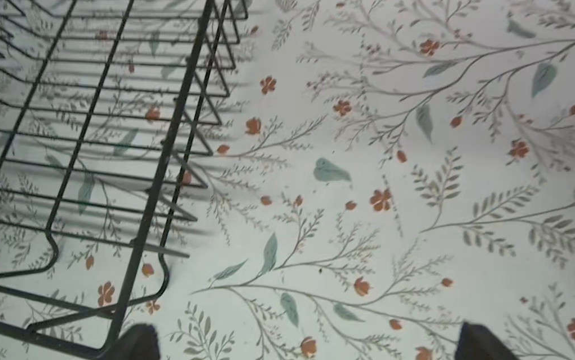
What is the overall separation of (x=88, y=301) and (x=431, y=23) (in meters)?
0.367

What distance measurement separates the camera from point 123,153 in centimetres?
36.7

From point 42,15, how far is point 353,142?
0.412m

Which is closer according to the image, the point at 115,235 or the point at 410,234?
the point at 410,234

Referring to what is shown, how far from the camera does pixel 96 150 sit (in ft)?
1.238

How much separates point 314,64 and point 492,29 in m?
0.156

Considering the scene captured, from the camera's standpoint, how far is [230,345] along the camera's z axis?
0.295 meters

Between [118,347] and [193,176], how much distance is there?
0.258 meters

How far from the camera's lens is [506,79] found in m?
0.286

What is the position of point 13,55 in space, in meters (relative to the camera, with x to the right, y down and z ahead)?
(-0.319, -0.138, 0.447)

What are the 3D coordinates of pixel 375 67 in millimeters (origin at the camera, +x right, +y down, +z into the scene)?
(78, -93, 319)

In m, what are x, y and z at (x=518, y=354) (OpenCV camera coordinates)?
(0.147, 0.102, 0.244)

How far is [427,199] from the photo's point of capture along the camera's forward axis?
0.923 ft

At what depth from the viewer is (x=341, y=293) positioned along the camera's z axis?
282mm

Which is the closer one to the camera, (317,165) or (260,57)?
(317,165)

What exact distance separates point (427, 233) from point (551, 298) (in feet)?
0.276

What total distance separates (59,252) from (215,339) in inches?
6.59

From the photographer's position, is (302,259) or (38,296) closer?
(302,259)

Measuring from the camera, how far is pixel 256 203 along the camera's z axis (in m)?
0.317

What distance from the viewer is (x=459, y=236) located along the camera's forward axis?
0.269m

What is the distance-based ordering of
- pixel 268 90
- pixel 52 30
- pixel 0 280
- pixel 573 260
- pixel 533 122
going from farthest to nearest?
pixel 52 30, pixel 0 280, pixel 268 90, pixel 533 122, pixel 573 260

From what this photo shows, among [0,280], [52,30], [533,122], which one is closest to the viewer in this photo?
[533,122]

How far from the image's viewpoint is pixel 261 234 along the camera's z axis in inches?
12.17
